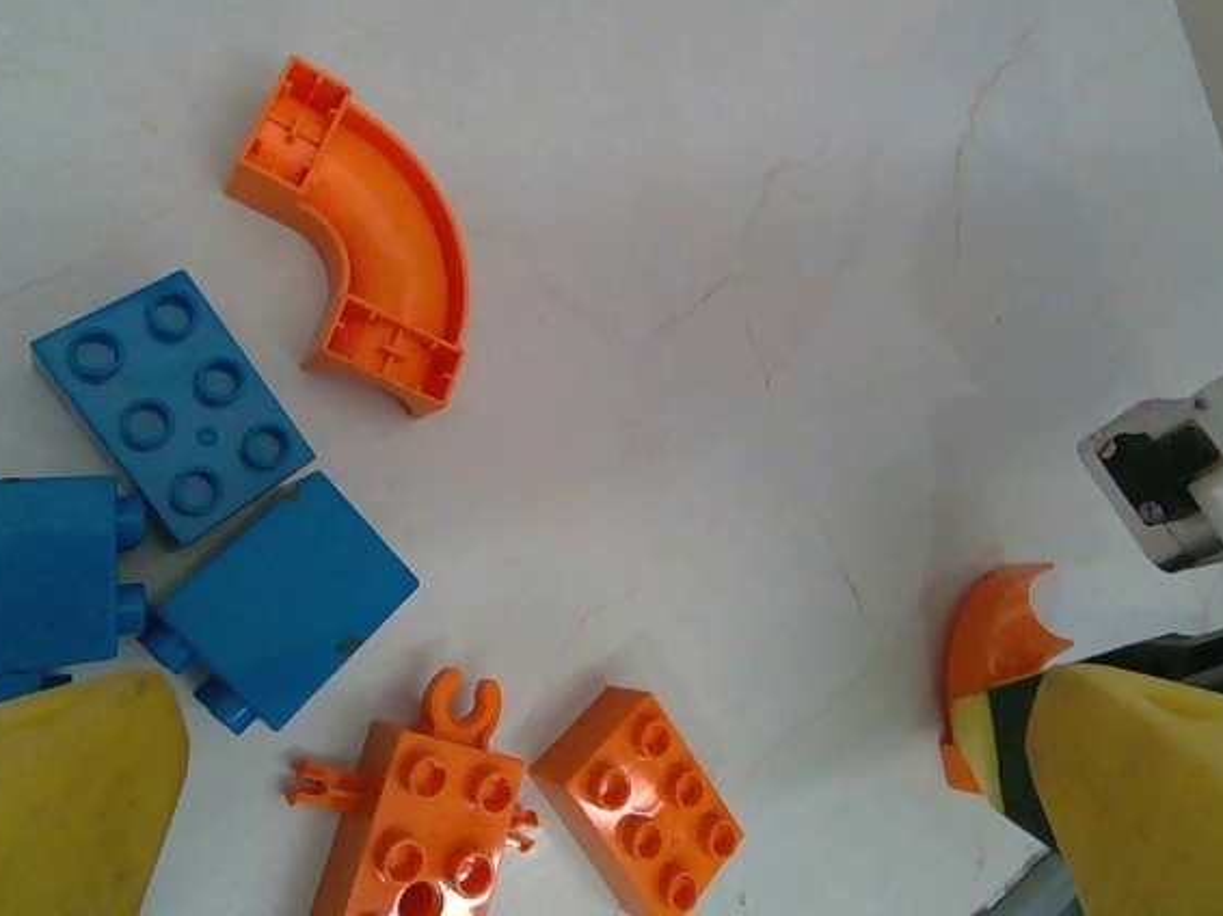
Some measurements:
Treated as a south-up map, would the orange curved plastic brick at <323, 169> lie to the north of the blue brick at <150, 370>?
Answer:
No
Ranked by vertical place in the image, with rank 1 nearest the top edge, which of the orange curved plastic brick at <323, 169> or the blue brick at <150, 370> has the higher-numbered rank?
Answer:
The blue brick
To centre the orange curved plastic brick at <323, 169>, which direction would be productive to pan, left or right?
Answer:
Left
